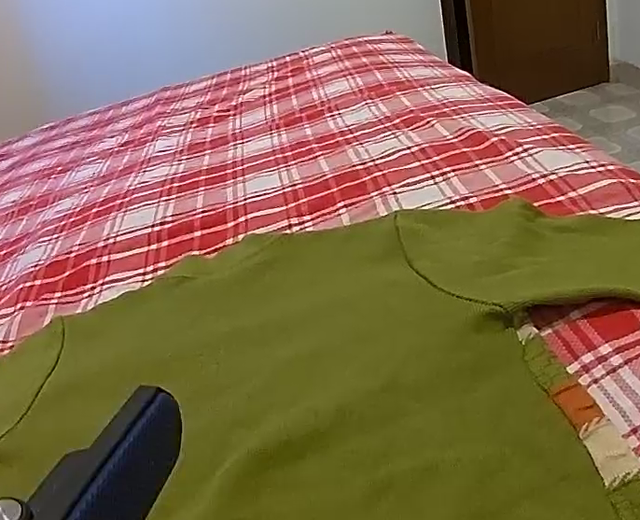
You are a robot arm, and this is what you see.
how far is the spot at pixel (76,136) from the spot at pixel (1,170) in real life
around 0.21 m
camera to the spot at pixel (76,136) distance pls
around 1.29 m
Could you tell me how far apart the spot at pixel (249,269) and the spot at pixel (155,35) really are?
around 2.08 m
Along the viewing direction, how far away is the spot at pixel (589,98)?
around 2.54 m
